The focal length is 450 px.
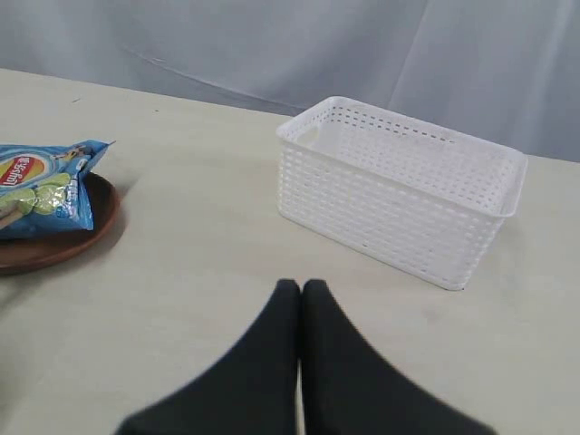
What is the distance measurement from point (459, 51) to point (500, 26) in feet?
0.264

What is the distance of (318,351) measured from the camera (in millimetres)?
82

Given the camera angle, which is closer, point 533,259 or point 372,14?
point 533,259

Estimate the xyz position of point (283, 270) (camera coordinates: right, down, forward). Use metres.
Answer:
(-0.005, 0.063, 0.397)

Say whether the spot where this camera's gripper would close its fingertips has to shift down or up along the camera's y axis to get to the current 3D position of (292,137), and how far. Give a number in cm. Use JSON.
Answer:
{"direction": "up", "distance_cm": 9.7}

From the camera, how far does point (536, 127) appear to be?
936mm

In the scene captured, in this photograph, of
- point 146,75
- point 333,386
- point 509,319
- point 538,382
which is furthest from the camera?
point 146,75

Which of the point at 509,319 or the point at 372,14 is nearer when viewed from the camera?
the point at 509,319

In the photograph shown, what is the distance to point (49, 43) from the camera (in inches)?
38.57

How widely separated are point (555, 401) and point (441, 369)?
3.16 inches

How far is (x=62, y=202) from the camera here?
1.179 ft

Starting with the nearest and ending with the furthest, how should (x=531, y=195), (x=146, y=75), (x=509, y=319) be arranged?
(x=509, y=319), (x=531, y=195), (x=146, y=75)

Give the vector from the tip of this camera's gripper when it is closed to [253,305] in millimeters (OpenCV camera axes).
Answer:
(-30, 52, 239)

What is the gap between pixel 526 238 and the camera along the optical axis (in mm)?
481

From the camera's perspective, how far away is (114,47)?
0.997 meters

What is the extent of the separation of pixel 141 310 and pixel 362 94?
2.493 ft

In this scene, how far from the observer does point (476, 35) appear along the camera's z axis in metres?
0.855

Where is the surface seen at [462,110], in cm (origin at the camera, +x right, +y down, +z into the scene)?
(36.2, -18.6, 93.8)

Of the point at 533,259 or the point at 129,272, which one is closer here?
the point at 129,272

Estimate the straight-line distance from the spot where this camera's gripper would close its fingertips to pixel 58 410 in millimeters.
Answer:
227

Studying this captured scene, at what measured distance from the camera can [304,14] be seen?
0.912m

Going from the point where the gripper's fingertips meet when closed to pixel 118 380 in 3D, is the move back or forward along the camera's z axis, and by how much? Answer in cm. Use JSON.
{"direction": "forward", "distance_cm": 17.3}

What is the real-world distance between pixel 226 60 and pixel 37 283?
74.7 cm

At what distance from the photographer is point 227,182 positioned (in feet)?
1.661

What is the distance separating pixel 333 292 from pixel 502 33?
0.708 meters

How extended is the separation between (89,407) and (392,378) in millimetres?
266

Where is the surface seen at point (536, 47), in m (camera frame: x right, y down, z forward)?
(0.471, -0.288, 0.857)
